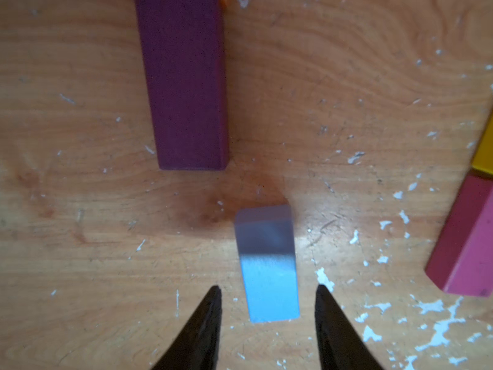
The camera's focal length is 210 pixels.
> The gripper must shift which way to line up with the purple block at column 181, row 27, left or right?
left
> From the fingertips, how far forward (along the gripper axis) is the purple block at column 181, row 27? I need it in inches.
1.1 in
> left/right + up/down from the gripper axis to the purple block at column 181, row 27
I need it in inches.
left: 1.2 in, up: 3.9 in
